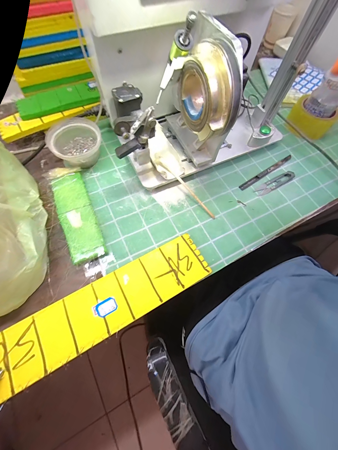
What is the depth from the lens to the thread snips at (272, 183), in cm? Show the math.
Opposite edges: (256, 193), (294, 173)
Physical size parallel to the image plane: about 9.1 cm
Size in pixels = sqrt((294 - 256)^2 + (193 - 173)^2) = 43 px
Focal length: about 190 px
Depth = focal length * physical size / size in pixels = 190 * 9.1 / 43 = 40.2 cm
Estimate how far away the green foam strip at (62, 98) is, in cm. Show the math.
Opposite edges: (17, 111), (98, 89)
Physical size parallel to the image plane: about 18.5 cm
Size in pixels = sqrt((98 - 17)^2 + (111 - 89)^2) = 84 px
Depth = focal length * physical size / size in pixels = 190 * 18.5 / 84 = 41.8 cm
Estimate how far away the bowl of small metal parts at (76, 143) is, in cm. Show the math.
Opposite edges: (44, 140), (101, 140)
Physical size parallel to the image plane: about 11.7 cm
Size in pixels = 101 - 44 = 57 px
Depth = focal length * physical size / size in pixels = 190 * 11.7 / 57 = 39.0 cm
